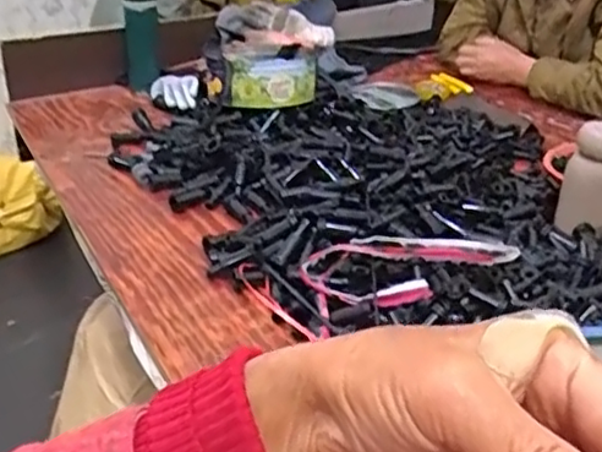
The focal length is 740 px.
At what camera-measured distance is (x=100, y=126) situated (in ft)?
4.541

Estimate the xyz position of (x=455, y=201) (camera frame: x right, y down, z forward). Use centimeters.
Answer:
(19.2, -3.0, 91.5)

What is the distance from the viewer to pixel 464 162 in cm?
110.0

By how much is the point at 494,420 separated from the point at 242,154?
95.9 cm

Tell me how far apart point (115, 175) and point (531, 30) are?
0.926m

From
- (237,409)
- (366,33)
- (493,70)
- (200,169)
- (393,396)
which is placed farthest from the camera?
(366,33)

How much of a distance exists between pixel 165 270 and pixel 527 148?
65.6cm

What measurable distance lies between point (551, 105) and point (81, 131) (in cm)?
90.7

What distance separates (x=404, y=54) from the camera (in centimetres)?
179.0

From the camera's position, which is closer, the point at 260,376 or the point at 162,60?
the point at 260,376

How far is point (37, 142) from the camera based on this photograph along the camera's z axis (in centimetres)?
135.8

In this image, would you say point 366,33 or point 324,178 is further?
point 366,33

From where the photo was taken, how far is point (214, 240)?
35.65 inches

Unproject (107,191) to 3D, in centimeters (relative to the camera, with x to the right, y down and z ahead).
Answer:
(-29.1, -5.2, 112.5)

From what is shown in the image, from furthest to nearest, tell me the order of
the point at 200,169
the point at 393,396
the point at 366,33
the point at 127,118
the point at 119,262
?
the point at 366,33 → the point at 127,118 → the point at 200,169 → the point at 119,262 → the point at 393,396

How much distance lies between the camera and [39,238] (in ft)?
8.902

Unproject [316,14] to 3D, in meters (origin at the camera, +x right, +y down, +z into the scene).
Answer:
(0.039, -0.535, 1.878)

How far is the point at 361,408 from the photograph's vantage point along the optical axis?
0.224 m

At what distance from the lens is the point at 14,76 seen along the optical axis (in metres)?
1.540

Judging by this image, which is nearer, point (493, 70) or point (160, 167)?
point (160, 167)

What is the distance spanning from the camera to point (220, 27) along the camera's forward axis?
65.31 inches

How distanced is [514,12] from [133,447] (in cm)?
152.5

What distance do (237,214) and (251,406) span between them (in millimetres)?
775
